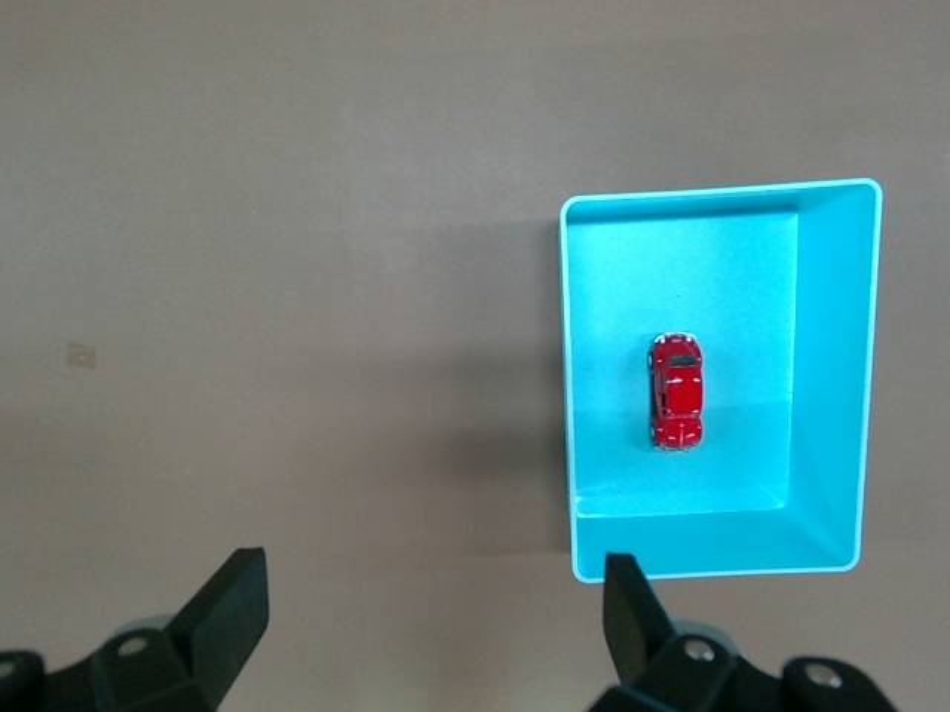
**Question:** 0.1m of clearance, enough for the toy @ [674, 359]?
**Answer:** Yes

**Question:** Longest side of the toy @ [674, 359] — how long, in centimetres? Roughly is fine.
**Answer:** Around 11cm, longest side.

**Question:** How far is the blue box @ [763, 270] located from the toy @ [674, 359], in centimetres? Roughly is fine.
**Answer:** My estimate is 12cm.

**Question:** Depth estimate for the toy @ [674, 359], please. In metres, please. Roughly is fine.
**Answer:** Roughly 0.52m.

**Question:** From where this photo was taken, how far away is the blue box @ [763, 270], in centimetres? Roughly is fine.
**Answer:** Depth: 53cm.

